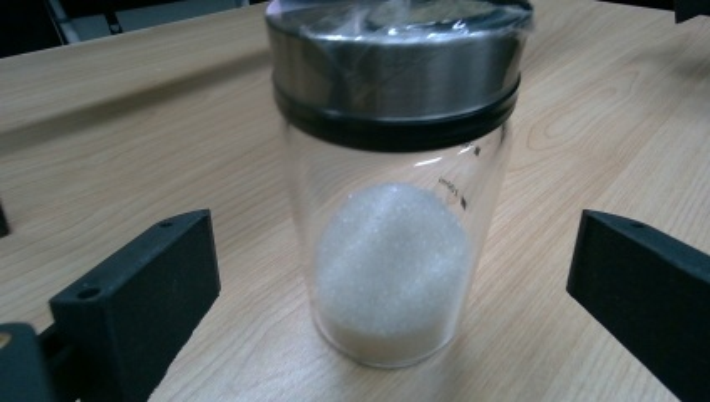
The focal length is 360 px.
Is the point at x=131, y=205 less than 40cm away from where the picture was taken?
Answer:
Yes
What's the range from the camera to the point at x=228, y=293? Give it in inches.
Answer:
The point at x=228, y=293 sits about 6.7in away.
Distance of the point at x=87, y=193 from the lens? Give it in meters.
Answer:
0.245m from the camera.
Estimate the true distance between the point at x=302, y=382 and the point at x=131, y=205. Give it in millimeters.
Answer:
roughly 171mm
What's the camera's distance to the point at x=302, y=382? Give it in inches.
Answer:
Somewhere near 5.3in.
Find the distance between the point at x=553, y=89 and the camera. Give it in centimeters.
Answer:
Approximately 35.0cm.
